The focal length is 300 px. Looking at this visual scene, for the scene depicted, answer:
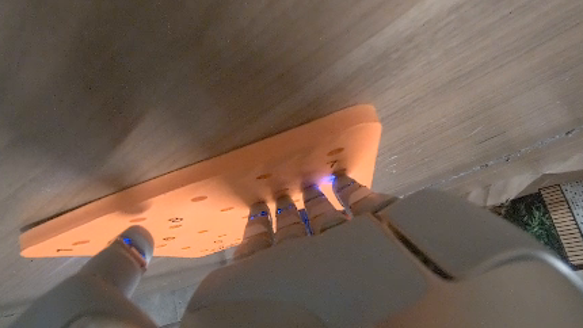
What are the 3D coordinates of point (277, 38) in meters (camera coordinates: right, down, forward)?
(-0.003, -0.023, 0.060)

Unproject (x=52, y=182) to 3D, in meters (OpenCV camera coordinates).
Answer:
(-0.069, 0.005, 0.085)

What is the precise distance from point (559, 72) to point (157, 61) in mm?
131

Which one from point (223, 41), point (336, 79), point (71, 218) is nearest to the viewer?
point (223, 41)

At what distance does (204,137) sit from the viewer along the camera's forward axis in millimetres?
85

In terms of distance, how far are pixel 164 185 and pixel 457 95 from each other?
3.96 inches

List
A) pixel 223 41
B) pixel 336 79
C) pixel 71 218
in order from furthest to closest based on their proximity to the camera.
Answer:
pixel 71 218, pixel 336 79, pixel 223 41

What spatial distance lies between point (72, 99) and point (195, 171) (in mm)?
40

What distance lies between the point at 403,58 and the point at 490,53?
0.094 feet

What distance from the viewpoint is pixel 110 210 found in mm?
98

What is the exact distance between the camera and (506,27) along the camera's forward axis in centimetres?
7.7

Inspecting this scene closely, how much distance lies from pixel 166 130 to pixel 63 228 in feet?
0.192

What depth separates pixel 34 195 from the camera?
3.52 inches

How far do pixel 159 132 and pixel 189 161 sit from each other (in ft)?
0.058

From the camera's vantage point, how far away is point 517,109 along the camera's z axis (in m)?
0.132

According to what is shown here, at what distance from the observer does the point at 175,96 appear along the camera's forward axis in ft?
0.220

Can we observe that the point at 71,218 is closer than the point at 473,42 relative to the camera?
No

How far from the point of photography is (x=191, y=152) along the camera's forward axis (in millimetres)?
90

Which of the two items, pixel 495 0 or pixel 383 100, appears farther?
pixel 383 100

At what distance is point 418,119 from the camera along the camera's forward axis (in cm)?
11.4

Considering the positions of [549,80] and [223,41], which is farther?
[549,80]

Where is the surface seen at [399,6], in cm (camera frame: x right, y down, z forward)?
(2.1, -2.9, 6.1)

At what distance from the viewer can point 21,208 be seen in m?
0.094
